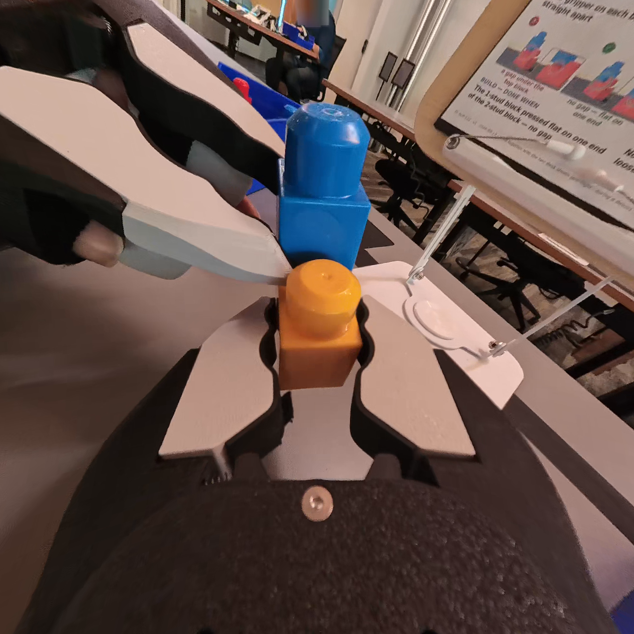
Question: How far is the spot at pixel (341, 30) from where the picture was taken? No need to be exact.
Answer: 4.32 meters.

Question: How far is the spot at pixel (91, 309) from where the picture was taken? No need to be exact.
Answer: 0.19 meters.

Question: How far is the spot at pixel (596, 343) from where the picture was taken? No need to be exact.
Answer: 1.92 meters.

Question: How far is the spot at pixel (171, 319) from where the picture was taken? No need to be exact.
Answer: 0.21 meters.

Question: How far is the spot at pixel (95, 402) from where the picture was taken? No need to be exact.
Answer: 0.16 meters.

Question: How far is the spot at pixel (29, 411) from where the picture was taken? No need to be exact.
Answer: 0.14 meters.

